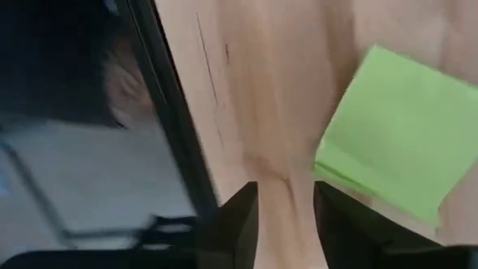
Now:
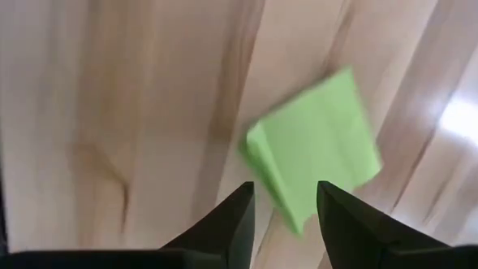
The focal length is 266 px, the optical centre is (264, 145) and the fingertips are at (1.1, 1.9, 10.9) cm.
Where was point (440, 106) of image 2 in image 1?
out of view
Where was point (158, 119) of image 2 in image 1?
[295, 118]
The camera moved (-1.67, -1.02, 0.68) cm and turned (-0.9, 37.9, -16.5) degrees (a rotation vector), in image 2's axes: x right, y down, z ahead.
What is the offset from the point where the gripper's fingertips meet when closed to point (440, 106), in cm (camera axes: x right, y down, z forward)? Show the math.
Same point in image 1: out of view, so can't triangulate
Estimated depth: about 17.0 cm
Right of the camera: about 11.4 cm
Down from the camera: about -2.6 cm
From the fingertips = (right, down, depth) - fingertips = (11.4, -2.6, 17.0) - (1.1, 1.9, 10.9) = (10.3, -4.5, 6.1) cm
Between the fingers? no
